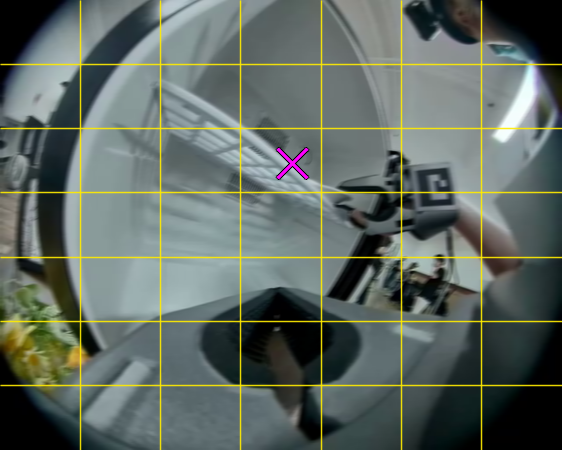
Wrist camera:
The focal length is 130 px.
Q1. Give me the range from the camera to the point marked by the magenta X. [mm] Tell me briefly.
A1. Close to 347 millimeters.

